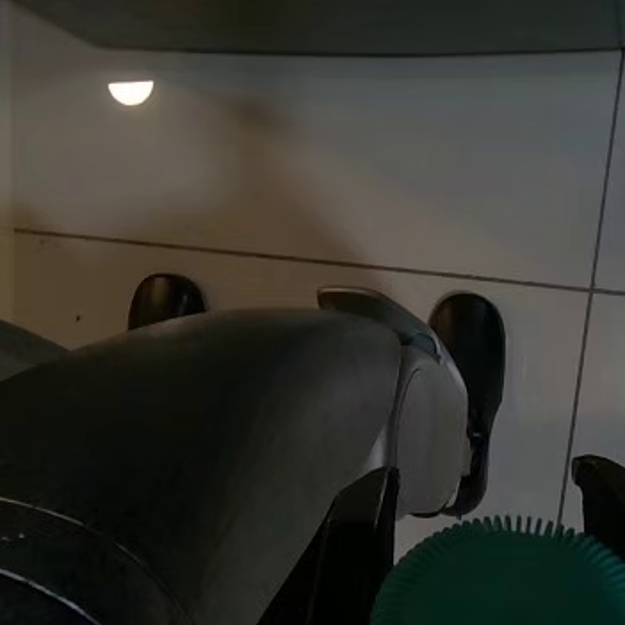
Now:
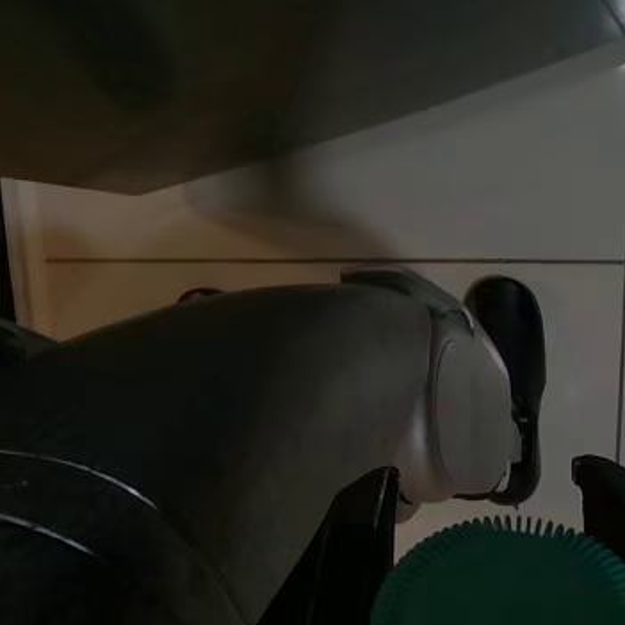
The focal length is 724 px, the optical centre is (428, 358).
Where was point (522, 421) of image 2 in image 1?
[475, 435]
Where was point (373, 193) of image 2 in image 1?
[349, 197]
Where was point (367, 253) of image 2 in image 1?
[338, 256]
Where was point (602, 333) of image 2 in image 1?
[562, 357]
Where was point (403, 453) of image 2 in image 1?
hidden
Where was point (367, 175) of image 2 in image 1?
[345, 179]
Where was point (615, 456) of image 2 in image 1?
[564, 478]
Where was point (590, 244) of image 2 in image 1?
[558, 269]
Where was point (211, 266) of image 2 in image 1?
[179, 253]
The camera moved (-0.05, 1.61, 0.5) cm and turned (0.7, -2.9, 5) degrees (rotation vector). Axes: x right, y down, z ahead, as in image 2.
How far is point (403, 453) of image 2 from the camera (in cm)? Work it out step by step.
In image 1: hidden, so can't triangulate
Estimated depth ≈ 25.7 cm
